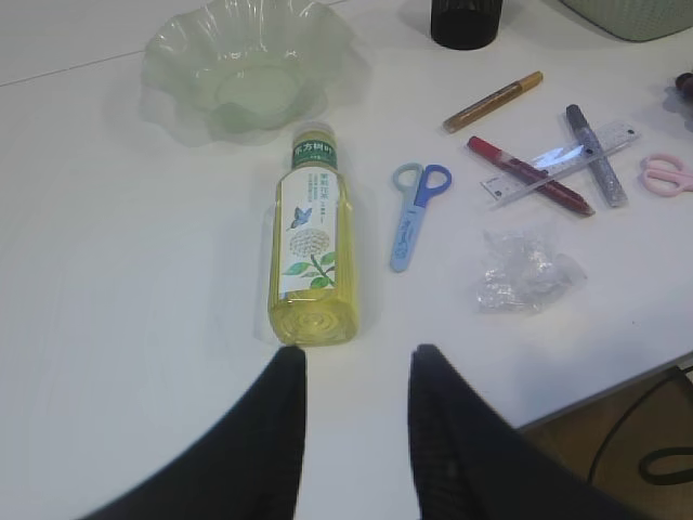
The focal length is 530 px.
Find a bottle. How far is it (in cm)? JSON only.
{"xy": [314, 309], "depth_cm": 35.8}
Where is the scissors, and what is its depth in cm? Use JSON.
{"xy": [417, 194], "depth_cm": 47.6}
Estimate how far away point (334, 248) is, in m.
0.38
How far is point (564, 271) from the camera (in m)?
0.42
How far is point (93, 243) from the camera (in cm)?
47.3
